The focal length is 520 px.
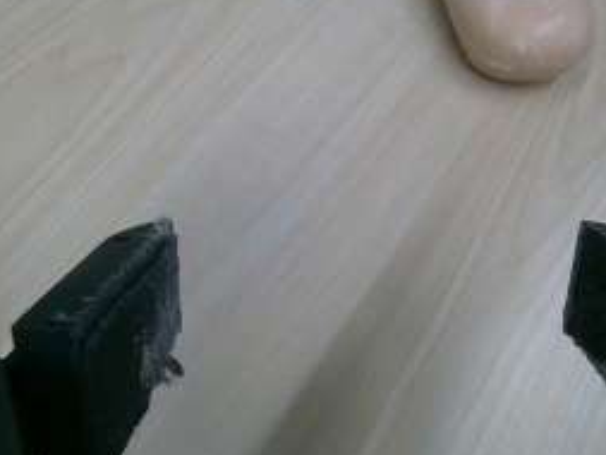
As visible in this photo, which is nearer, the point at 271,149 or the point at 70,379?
the point at 70,379

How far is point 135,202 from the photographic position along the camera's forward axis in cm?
18.1

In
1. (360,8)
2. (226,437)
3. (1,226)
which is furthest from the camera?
(360,8)

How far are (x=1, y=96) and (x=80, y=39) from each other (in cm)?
3.7

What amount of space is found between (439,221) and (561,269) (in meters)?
0.04

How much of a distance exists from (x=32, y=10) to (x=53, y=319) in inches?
7.68

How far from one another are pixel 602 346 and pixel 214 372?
4.34 inches

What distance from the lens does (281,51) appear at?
0.682 ft

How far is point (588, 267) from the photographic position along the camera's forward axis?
0.09 m

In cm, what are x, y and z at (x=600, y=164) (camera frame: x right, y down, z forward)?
(11.2, -2.4, 18.9)

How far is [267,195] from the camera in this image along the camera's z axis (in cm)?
18.2

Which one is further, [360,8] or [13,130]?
[360,8]

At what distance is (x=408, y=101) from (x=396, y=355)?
0.318ft

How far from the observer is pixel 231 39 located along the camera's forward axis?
0.689 feet

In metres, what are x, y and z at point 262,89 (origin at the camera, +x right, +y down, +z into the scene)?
(-0.015, -0.053, 0.200)

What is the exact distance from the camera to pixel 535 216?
180 millimetres

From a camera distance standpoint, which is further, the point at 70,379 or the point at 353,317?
the point at 353,317

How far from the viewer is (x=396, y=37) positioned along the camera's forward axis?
0.21 meters

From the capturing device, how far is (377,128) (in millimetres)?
194

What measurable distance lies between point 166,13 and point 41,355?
0.18 metres

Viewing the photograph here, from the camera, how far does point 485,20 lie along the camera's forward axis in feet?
0.62

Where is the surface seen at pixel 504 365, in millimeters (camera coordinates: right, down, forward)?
(63, 43, 161)

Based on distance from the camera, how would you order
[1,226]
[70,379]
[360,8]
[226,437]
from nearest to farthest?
[70,379]
[226,437]
[1,226]
[360,8]
